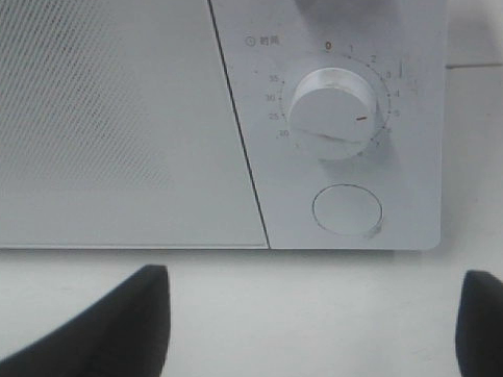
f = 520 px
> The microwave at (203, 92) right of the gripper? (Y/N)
N
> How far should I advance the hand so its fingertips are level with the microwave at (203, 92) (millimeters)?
132 millimeters or so.
